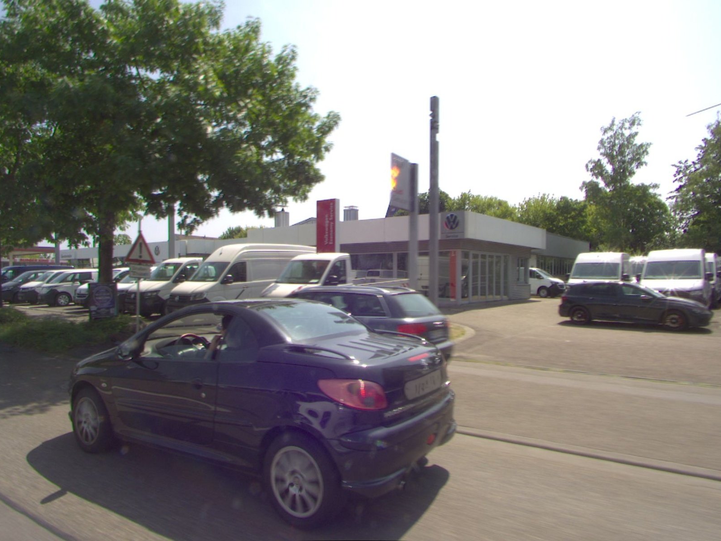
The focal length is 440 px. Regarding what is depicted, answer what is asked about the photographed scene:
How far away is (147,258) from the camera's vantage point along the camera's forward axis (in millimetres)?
10798

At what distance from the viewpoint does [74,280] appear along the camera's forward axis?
79.3 ft

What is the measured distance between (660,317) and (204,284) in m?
14.7

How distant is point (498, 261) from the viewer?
25.5 m

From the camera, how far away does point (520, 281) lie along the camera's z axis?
2646cm

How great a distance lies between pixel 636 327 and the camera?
48.8 feet

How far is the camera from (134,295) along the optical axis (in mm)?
16466

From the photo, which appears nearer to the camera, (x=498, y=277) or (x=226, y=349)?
(x=226, y=349)

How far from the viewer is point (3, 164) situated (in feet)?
49.7

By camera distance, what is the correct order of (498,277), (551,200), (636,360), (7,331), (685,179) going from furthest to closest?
(551,200)
(685,179)
(498,277)
(7,331)
(636,360)

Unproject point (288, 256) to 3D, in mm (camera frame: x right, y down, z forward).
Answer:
(-2943, -558, 18048)

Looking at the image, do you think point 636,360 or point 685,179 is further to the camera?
point 685,179

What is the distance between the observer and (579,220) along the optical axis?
63.1 m

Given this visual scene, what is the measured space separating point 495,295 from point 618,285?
8.99 m

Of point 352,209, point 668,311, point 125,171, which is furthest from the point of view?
point 352,209

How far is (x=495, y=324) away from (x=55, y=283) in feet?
74.4

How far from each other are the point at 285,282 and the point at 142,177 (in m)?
5.51

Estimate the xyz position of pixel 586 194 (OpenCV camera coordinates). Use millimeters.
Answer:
(26877, -8720, 53539)

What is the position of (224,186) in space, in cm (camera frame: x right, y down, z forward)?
(-278, -163, 896)

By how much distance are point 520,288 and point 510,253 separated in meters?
2.36

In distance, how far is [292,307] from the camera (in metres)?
3.23

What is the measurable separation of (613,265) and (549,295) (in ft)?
36.2

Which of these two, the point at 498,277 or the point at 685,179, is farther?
the point at 685,179
